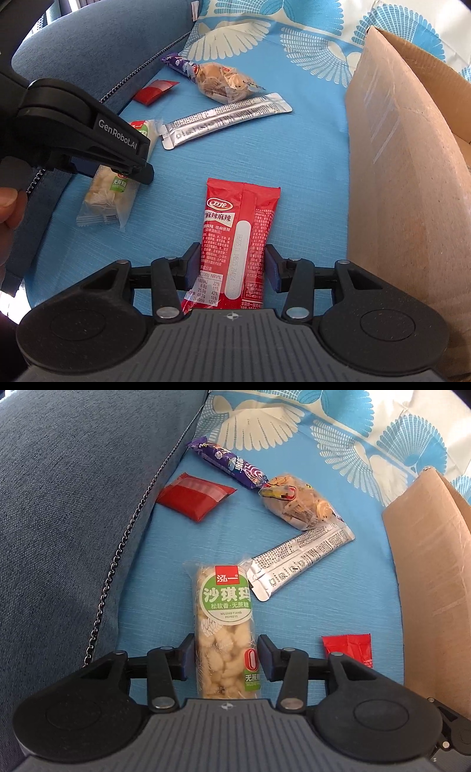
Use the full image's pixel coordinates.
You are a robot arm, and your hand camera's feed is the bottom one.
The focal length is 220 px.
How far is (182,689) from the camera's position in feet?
0.510

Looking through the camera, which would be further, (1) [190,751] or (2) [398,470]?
(2) [398,470]

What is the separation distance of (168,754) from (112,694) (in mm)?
31

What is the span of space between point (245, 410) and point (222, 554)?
0.256 m

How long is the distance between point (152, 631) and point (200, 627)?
56mm

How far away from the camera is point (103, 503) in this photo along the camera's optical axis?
112 mm

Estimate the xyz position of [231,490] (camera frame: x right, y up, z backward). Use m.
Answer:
(0.002, 0.104, -0.220)

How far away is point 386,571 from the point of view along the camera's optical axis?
0.238 metres

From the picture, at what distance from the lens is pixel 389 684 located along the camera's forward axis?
61mm

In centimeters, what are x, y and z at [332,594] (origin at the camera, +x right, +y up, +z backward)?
(10.7, -0.8, -21.0)

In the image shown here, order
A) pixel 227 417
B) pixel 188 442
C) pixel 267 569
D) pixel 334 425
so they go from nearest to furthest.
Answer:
pixel 267 569 < pixel 188 442 < pixel 227 417 < pixel 334 425

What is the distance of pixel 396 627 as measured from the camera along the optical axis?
20.8 centimetres

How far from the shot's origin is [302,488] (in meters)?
0.192

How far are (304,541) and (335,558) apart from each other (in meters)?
0.046

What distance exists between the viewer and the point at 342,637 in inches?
7.41

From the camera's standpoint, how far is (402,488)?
33.4 cm

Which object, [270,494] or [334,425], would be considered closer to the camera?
[270,494]
